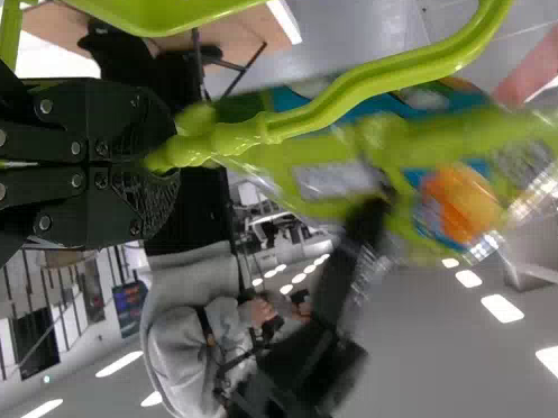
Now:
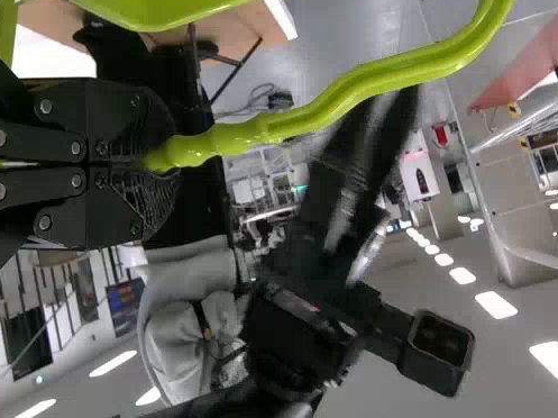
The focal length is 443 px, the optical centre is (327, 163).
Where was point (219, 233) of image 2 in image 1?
[221, 239]
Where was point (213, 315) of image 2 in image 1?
[217, 320]
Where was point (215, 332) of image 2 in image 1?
[218, 337]
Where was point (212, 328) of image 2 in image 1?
[216, 334]
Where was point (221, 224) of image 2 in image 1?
[223, 231]
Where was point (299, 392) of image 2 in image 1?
moved
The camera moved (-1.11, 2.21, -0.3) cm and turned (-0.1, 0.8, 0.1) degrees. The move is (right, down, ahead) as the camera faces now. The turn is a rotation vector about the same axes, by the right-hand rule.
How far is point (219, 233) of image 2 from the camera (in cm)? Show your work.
Match in image 1: (221, 239)
Lens distortion: small
With the camera's turn undone = (221, 239) rotated by (0.1, -0.8, -0.1) degrees = (215, 239)
Disparity in y = 239 - 233 = 6 px, too small to triangulate
Depth by eye ~ 149.4 cm
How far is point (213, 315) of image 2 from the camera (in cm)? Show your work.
Match in image 1: (217, 320)
Lens distortion: small
With the camera's turn undone = (217, 320) rotated by (0.1, -0.8, -0.1) degrees = (211, 320)
Disparity in y = 320 - 315 = 5 px, too small to triangulate
Depth by eye ~ 138.7 cm
